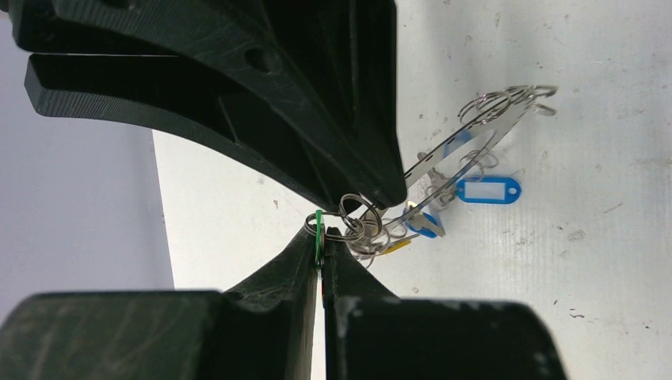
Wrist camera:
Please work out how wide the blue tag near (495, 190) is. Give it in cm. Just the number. 2.2
